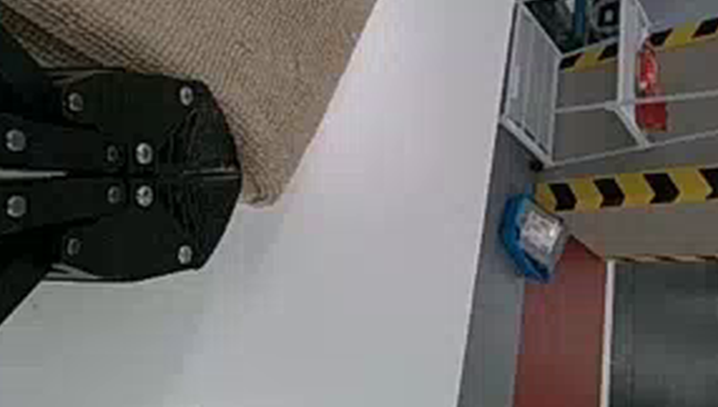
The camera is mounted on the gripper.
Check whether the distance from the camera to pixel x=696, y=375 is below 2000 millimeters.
No.
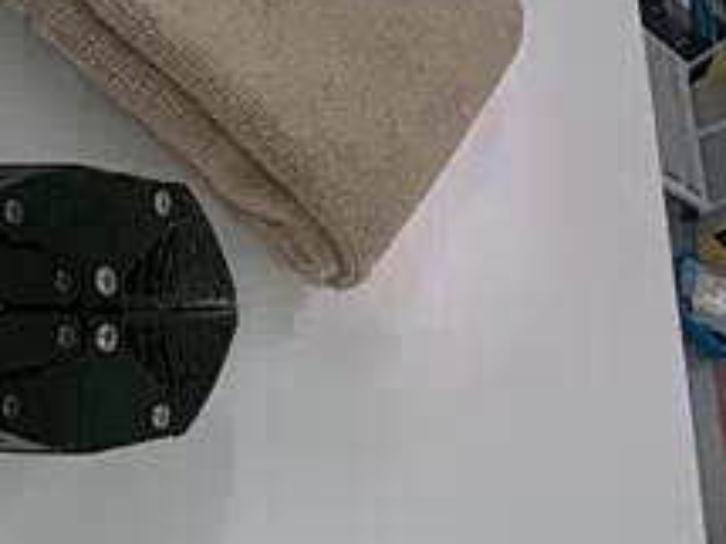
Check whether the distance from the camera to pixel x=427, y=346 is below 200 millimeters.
No.
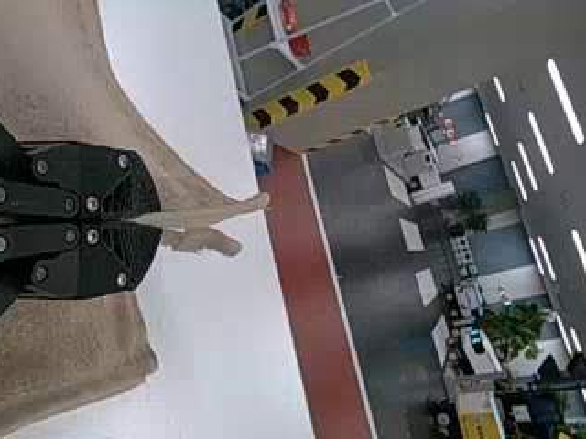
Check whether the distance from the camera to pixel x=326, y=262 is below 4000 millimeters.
Yes.
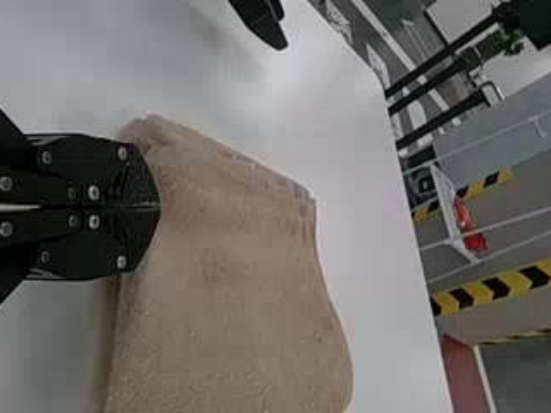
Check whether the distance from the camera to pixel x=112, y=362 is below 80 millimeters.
No.
